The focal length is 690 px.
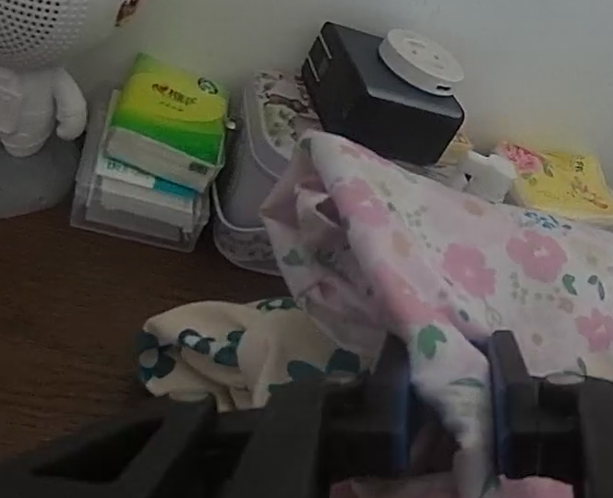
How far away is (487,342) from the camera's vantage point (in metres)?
0.143

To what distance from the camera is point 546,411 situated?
0.103 meters

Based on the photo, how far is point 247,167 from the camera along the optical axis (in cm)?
28.2

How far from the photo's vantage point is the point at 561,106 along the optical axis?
0.349 m

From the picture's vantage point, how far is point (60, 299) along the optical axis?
246 millimetres

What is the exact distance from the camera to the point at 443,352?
13.1 centimetres

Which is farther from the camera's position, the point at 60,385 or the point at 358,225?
the point at 60,385

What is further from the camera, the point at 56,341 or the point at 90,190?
the point at 90,190

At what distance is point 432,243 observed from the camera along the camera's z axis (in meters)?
0.156

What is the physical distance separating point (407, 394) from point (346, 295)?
0.045 m

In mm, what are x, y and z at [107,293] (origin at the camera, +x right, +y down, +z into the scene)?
(-77, 18, 258)

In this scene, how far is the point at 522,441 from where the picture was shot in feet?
0.326

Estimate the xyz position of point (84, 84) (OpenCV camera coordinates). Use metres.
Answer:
(-0.099, -0.068, 0.282)

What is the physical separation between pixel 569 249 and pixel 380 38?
16.3cm

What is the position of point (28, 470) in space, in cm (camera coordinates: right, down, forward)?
(-3.5, 2.7, 7.6)

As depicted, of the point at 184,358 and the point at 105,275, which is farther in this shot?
the point at 105,275

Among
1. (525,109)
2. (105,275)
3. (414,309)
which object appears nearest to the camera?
(414,309)

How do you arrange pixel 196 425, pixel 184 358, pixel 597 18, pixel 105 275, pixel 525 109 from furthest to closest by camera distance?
1. pixel 525 109
2. pixel 597 18
3. pixel 105 275
4. pixel 184 358
5. pixel 196 425

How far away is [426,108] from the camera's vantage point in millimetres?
268

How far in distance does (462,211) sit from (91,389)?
0.463ft

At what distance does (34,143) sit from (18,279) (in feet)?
0.192

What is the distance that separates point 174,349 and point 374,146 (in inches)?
4.66

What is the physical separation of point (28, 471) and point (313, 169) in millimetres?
106
